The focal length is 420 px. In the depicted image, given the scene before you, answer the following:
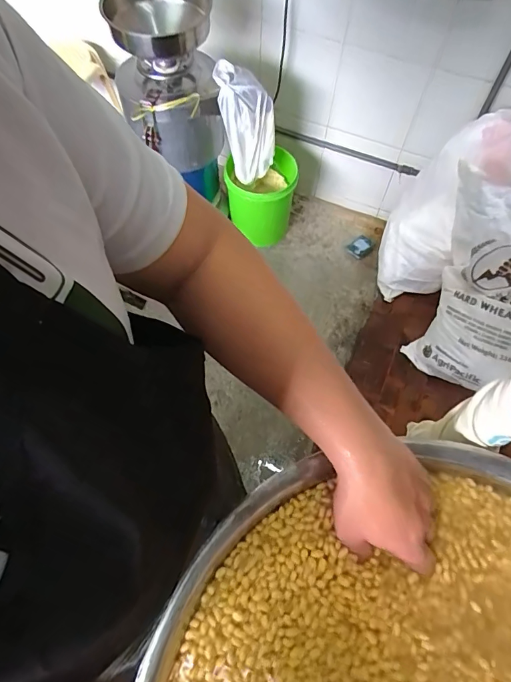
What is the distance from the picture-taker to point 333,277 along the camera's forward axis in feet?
5.980

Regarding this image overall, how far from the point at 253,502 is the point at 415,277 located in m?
1.312

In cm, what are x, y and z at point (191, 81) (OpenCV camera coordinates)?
(-20.6, -83.7, 136.3)

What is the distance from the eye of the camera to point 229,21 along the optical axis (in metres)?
1.400

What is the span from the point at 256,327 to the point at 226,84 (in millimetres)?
1177

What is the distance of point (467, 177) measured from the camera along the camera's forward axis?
116.4 cm

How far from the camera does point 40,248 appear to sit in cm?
21.1

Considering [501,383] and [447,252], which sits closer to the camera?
[501,383]

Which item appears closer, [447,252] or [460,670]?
[460,670]

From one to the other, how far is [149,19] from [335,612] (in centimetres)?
145.5

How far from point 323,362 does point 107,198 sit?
0.218 metres

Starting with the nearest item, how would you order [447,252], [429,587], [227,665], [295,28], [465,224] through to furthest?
[227,665]
[429,587]
[465,224]
[447,252]
[295,28]

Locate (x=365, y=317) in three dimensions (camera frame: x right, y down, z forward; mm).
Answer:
(447, -94, 1717)

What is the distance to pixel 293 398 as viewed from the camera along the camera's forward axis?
38.3 centimetres

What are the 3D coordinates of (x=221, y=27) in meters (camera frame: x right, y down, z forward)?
(-0.113, -1.050, 1.412)

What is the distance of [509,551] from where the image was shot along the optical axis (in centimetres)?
41.0

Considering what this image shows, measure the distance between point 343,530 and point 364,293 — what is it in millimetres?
1425

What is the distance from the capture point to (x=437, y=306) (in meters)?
1.426

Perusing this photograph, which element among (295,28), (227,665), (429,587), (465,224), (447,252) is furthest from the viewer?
(295,28)

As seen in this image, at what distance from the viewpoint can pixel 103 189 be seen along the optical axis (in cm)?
27.0

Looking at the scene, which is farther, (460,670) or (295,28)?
(295,28)

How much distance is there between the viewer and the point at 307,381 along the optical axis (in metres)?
0.376

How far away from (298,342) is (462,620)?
30.9 cm
